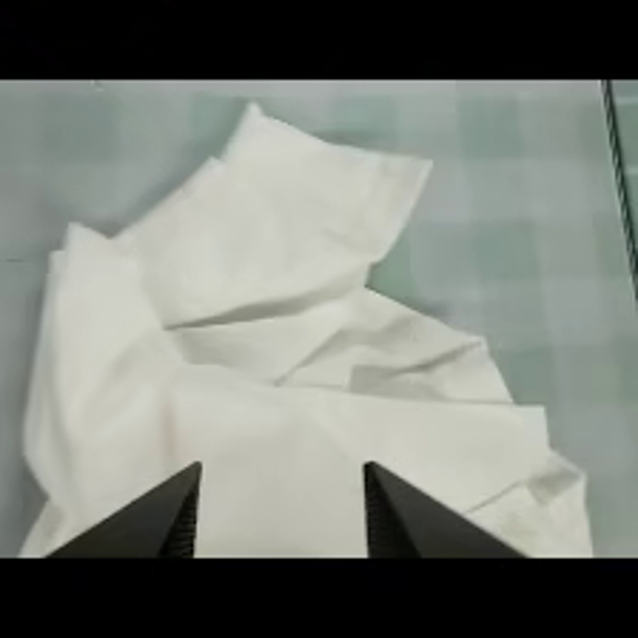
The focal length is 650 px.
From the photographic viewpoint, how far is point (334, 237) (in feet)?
1.22

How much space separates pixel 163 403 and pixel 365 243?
145 mm

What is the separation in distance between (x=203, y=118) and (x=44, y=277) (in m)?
0.13

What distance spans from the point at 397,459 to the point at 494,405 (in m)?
0.06

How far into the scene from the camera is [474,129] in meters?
0.41

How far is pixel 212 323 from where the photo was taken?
35.7 cm

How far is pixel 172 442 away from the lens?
34.2cm

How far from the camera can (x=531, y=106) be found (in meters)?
0.42

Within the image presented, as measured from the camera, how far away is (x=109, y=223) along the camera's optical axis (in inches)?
13.92

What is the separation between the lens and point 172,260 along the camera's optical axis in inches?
13.92

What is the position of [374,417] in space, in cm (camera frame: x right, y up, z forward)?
(5.5, -3.5, 36.7)

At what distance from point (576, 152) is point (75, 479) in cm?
36.3

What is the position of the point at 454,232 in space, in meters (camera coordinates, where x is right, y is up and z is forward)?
(0.107, 0.074, 0.395)

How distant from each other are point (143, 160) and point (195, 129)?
0.04 meters

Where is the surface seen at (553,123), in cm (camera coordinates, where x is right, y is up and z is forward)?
(17.7, 14.8, 42.0)

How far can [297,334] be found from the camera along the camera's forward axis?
1.185ft

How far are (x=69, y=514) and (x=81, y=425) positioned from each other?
0.145ft

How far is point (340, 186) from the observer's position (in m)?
0.38
